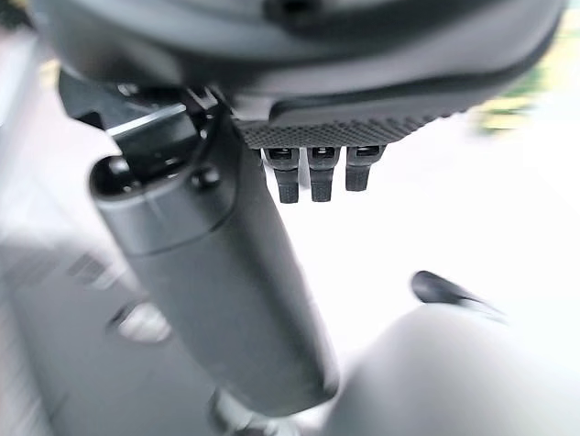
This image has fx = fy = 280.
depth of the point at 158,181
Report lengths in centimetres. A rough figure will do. 5 cm.
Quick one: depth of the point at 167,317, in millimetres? 66 mm from the camera.
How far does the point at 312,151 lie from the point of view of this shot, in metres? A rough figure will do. I'd say 0.13 m.
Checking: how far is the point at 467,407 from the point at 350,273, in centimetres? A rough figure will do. Estimated: 42 cm.
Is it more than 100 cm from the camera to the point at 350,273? no
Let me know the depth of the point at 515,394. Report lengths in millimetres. The depth is 163 mm.
